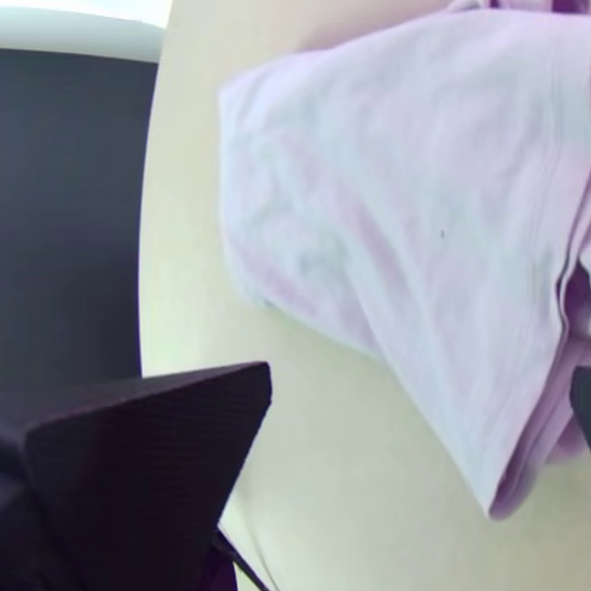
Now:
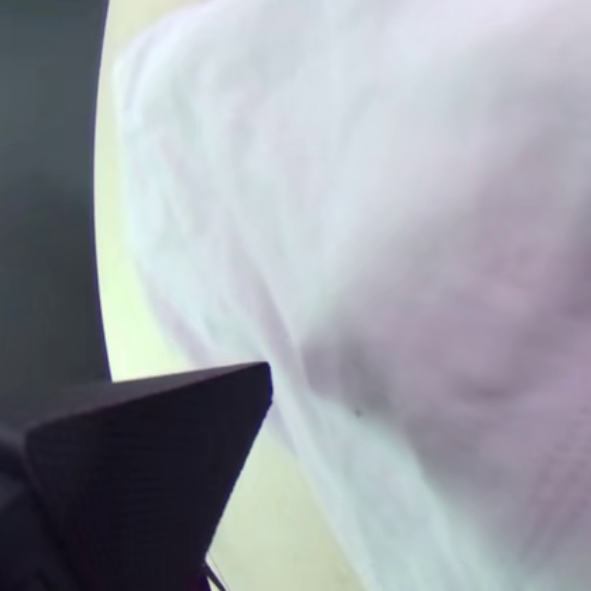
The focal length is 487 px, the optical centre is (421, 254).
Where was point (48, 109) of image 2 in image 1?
[76, 161]
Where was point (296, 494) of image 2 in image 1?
[352, 411]
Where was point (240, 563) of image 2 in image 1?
[280, 529]
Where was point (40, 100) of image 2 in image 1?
[68, 152]
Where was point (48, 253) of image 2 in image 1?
[70, 298]
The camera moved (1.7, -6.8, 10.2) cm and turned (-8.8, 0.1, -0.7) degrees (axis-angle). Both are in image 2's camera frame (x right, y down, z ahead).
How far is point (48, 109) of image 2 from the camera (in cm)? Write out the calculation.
Same point in image 1: (76, 161)
Lens distortion: too large to triangulate
Estimated depth ≈ 116.0 cm
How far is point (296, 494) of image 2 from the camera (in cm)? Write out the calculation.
Same point in image 1: (352, 411)
Lens distortion: too large to triangulate
Estimated depth ≈ 22.4 cm
